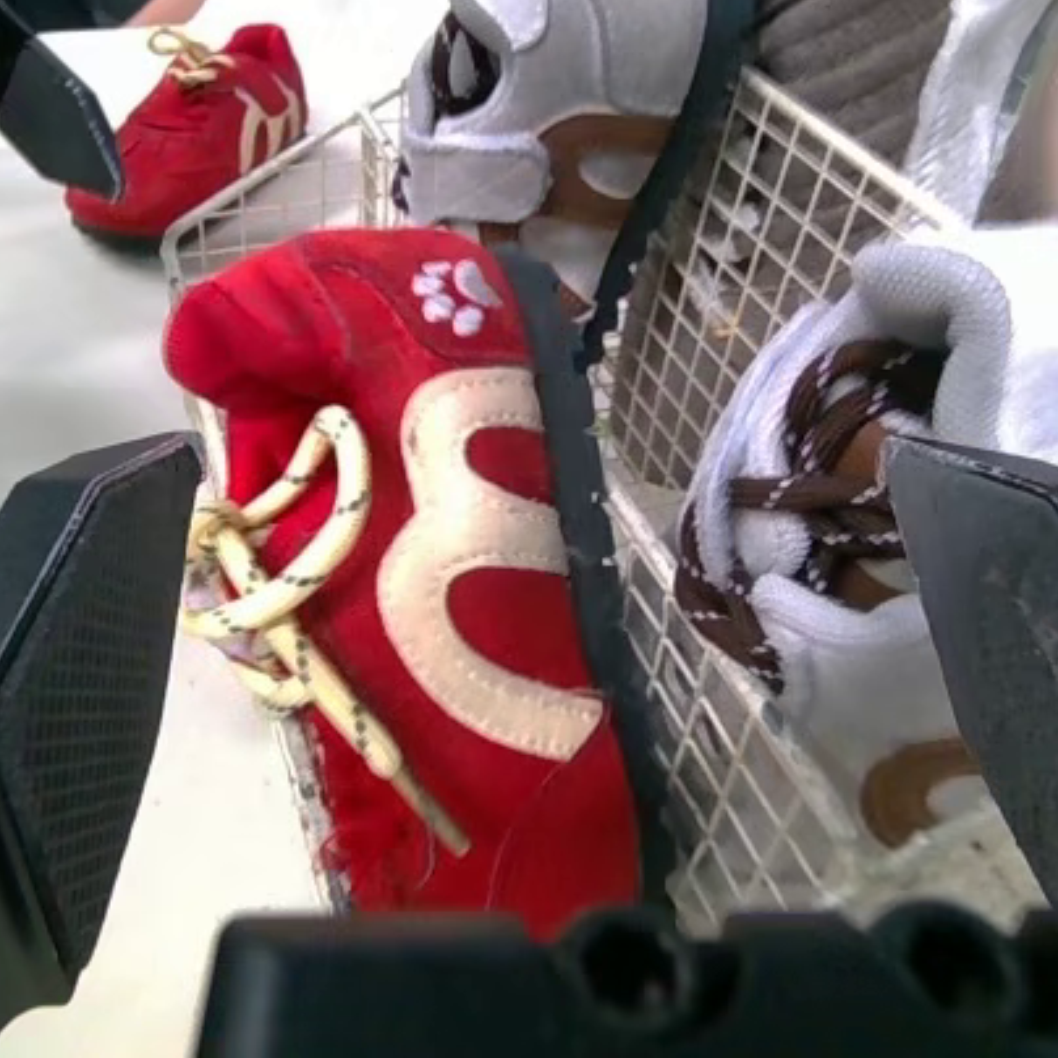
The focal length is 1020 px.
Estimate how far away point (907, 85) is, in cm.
24.8
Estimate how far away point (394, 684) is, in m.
0.17
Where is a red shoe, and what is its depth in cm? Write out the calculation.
Location: (480, 650)
Opposite edges: (201, 626), (610, 550)
Span in the image = √((610 - 201)² + (626 - 550)²) = 416 px
Actual span ≈ 7.3 cm
Distance = focal length · actual span / span in the image = 1020 · 7.3 / 416 = 17.9 cm
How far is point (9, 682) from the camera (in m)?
0.06
